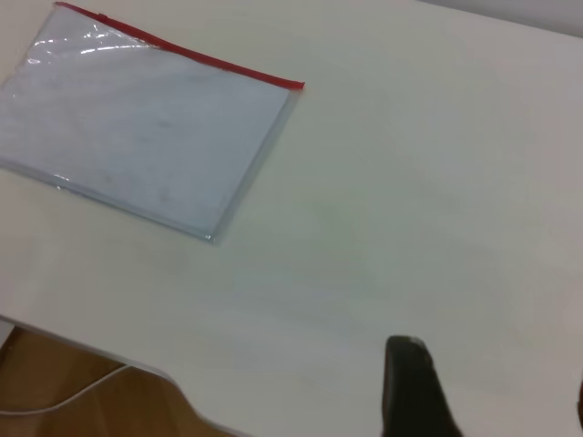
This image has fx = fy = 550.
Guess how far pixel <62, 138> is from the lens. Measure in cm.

60.3 cm

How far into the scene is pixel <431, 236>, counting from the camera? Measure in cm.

54.8 cm

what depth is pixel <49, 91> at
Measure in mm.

637 mm

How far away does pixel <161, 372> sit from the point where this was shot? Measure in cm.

47.7 cm

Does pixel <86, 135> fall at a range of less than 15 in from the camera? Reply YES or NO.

NO

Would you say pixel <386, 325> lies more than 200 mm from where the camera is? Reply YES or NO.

YES

